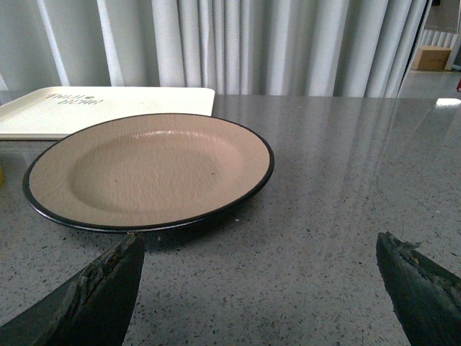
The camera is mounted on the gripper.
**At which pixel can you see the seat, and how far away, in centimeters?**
no seat visible

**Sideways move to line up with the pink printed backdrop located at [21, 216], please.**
not in view

**Checking alignment with the plate located at [43, 198]: does the arm go left or right?**
left

